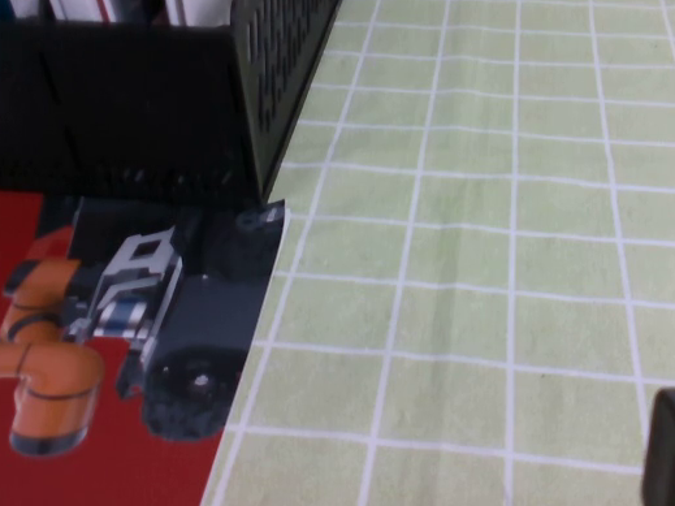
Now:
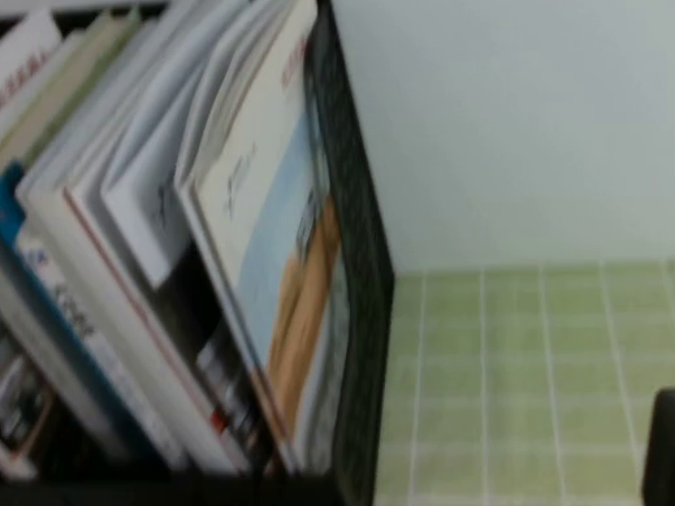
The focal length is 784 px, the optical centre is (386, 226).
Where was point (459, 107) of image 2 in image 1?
out of view
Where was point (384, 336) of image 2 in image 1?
[323, 21]
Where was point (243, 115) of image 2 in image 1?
out of view
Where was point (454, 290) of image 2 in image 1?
[414, 2]
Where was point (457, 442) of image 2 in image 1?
[394, 122]
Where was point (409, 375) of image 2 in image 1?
[347, 65]
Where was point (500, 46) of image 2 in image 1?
out of view
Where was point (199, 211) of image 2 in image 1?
out of view
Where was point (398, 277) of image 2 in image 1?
out of view
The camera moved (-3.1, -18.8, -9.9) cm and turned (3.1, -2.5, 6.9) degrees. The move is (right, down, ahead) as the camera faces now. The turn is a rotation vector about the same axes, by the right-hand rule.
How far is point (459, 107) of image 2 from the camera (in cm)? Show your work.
Same point in image 1: out of view, so can't triangulate
Depth by eye: about 57.7 cm
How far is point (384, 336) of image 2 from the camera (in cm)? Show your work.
Same point in image 1: (323, 21)
Lens distortion: small
Corrected for the turn = (323, 21) rotated by (-3.1, 2.5, -6.9) degrees = (337, 73)
Shift in y = 73 - 336 = -263 px
Pixels from centre = 73 - 226 = -153 px
Depth = (focal length * move down - pixels from centre * move ahead) / shift = (784 * (-18.8) - (-153) * (-9.9)) / (-263) = (-14739.2 - 1514.7) / (-263) = -16253.9 / (-263) = 61.8 cm
